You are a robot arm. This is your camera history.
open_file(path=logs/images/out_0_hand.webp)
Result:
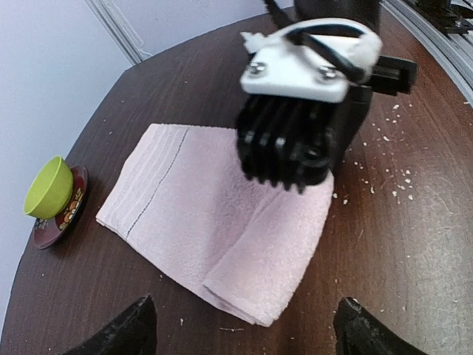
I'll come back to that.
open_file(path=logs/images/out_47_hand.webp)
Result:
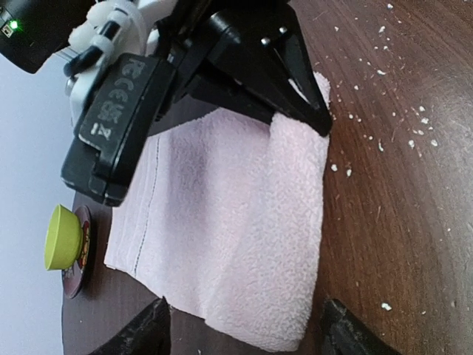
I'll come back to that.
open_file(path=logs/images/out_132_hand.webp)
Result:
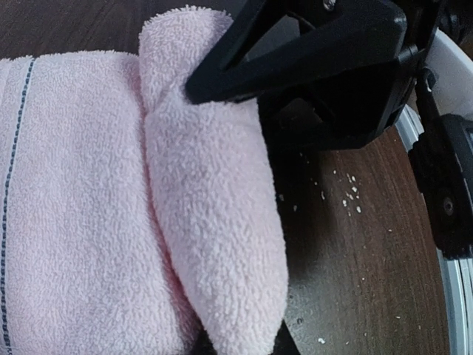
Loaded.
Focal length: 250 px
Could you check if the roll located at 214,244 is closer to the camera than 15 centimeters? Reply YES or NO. YES
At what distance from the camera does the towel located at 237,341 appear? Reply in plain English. Around 6.3 centimeters.
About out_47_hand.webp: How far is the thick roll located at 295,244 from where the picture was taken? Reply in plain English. Approximately 10.1 centimeters.
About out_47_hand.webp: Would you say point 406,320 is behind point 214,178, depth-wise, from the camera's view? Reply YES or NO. NO
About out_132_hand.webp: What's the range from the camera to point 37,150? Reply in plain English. 9.1 centimeters or so.
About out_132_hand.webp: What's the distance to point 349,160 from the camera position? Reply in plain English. Around 17.6 centimeters.
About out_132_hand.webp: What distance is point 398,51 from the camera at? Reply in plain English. It's roughly 6.8 centimeters from the lens.
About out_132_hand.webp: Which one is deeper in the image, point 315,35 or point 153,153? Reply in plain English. Point 153,153 is more distant.
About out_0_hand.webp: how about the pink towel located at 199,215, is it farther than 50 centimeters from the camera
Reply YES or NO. NO
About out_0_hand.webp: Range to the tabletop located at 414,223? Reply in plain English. Maybe 14.9 centimeters.
